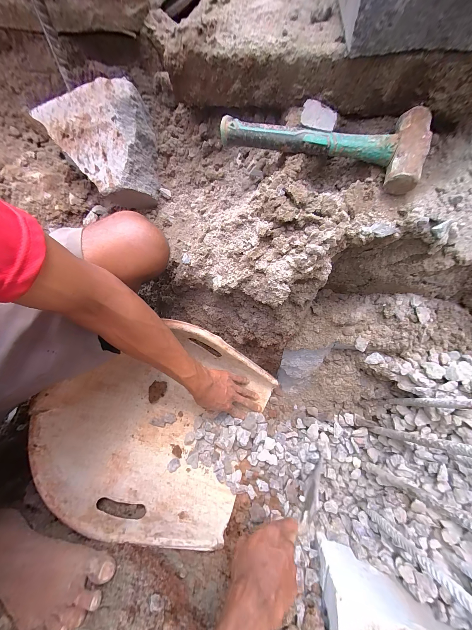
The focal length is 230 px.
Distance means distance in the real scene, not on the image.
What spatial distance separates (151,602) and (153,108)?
0.868m

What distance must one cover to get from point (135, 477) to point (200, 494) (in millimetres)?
137

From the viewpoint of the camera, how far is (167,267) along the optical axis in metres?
0.455

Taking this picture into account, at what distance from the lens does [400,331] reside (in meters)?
0.425

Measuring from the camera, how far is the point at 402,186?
0.312 metres

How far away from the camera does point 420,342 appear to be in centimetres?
42.9

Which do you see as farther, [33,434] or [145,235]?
[33,434]

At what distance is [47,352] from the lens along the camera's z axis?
1.088 feet

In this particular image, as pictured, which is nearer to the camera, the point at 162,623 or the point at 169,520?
the point at 162,623

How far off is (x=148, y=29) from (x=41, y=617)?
3.089 feet

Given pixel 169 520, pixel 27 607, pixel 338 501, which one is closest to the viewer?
pixel 27 607

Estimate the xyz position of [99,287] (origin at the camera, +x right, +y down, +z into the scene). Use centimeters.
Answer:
(-16.1, -3.2, 27.4)

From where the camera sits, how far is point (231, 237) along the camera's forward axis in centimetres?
38.3

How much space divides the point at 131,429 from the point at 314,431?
1.362 ft

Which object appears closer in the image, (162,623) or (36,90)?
(162,623)

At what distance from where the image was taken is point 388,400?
1.573 feet

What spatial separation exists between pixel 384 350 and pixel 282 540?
0.355m

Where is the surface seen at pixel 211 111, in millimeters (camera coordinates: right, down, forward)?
(-47, -390, 445)

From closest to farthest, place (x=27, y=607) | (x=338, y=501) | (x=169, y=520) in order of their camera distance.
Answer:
(x=27, y=607)
(x=169, y=520)
(x=338, y=501)

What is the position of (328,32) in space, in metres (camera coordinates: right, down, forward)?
(0.137, -0.418, 0.344)

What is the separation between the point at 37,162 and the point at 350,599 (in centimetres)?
104.0

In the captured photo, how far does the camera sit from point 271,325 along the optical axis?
1.341 ft

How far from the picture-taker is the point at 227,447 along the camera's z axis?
0.506 meters
